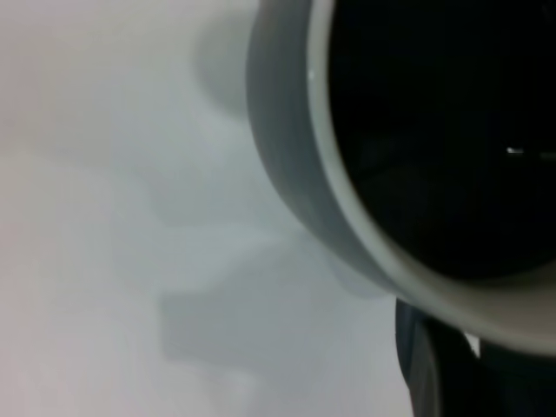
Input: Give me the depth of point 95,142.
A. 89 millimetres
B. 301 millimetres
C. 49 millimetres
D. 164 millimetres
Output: D
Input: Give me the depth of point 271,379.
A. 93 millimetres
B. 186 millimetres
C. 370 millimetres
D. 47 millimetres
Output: B
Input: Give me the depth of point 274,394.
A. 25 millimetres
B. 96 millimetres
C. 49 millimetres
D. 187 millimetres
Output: D
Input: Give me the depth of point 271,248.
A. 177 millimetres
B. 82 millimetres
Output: A
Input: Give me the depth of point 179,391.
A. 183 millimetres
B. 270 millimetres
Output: A
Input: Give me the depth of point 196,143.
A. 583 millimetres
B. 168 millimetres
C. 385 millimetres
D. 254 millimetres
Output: B
